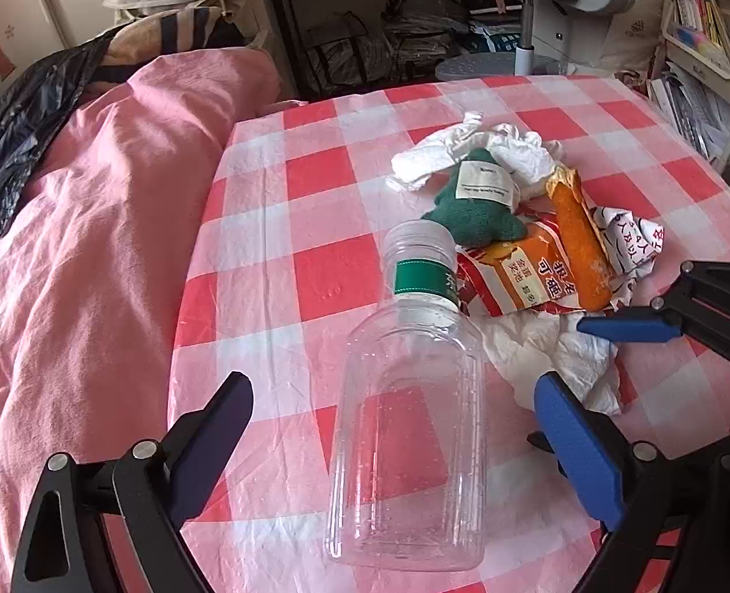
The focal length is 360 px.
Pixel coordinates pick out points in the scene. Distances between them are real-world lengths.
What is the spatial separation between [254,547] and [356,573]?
0.052 meters

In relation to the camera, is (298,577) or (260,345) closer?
(298,577)

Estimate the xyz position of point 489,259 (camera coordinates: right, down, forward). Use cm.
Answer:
(7.0, -2.1, 19.1)

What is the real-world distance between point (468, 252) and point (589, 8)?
668mm

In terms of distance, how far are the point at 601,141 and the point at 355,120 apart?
0.788 feet

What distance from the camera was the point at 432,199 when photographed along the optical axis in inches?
9.73

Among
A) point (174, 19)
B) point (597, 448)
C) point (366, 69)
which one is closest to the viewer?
point (597, 448)

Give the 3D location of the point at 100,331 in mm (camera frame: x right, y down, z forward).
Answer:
(-182, 26, 194)

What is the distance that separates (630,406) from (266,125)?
396mm

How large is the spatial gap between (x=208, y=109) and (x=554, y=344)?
0.424 meters

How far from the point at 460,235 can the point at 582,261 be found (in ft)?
0.237

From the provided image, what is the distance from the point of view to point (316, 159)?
11.48 inches

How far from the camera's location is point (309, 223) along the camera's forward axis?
0.828 ft

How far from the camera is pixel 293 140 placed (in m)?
0.313

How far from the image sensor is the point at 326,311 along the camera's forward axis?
0.211m

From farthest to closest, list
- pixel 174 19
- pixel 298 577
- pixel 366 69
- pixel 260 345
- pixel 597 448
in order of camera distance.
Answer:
pixel 366 69
pixel 174 19
pixel 260 345
pixel 298 577
pixel 597 448

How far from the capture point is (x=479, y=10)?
1.053 metres

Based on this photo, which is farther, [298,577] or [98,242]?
[98,242]

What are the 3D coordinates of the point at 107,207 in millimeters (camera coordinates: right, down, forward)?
(-225, -72, 241)

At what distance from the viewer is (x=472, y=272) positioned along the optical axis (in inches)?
7.47

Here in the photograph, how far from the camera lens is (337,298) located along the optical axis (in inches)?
8.46

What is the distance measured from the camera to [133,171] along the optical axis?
26.5 centimetres

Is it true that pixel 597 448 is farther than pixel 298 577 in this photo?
No
